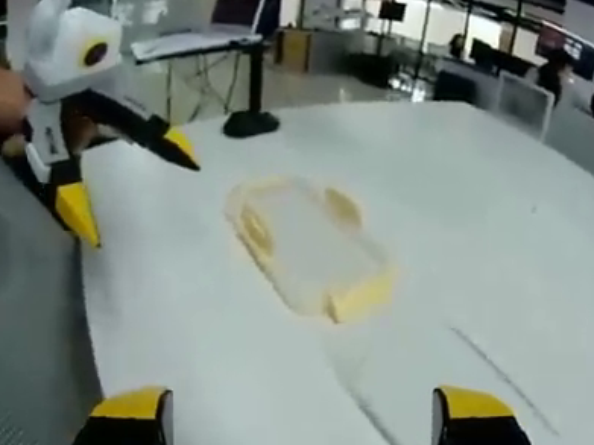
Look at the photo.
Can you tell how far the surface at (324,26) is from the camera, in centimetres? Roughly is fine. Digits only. 467
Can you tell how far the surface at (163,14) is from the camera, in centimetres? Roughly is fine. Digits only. 427
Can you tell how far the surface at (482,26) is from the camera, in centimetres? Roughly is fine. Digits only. 381
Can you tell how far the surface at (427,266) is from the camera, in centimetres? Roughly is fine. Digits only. 30
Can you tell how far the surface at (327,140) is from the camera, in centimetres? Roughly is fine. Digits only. 53
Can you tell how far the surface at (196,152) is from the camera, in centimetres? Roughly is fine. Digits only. 46
